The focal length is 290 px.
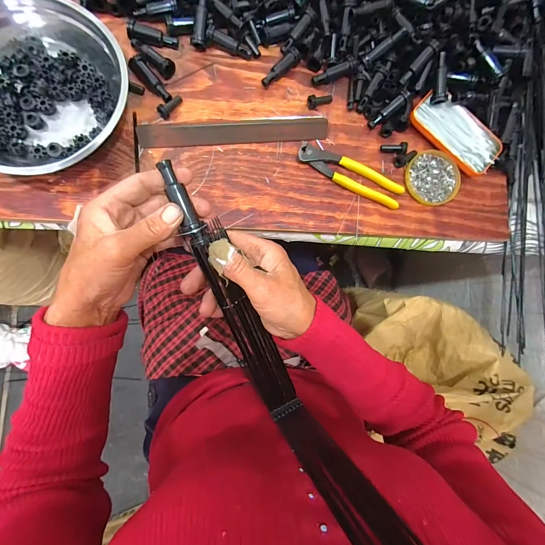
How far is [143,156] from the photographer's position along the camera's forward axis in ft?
1.34

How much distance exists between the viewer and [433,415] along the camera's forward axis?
0.31 m

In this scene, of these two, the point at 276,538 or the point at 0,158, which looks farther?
the point at 0,158

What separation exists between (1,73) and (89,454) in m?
0.48

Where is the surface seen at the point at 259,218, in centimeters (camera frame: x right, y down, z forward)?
(-1.9, -7.7, 41.6)

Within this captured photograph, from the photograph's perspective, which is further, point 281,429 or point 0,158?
point 0,158

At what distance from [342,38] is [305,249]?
812 mm

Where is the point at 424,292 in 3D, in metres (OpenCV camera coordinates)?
(0.536, 0.070, 1.028)

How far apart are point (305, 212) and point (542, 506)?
81.1cm

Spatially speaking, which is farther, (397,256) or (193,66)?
(397,256)

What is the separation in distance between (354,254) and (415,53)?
31.59 inches

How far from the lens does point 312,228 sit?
42.6 cm

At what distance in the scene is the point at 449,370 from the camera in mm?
664

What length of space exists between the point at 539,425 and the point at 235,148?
832 millimetres

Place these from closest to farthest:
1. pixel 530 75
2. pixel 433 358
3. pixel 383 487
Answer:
pixel 383 487, pixel 530 75, pixel 433 358

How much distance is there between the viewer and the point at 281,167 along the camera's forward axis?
0.43 metres

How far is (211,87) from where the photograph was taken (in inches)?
16.95

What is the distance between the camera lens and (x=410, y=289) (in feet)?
3.64

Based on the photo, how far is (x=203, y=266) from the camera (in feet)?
0.90

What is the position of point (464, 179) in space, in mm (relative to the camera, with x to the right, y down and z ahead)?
(315, -153, 479)

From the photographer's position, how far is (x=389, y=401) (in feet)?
1.01

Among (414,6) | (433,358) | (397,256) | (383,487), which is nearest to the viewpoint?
(383,487)

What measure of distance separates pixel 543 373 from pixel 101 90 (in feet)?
3.14
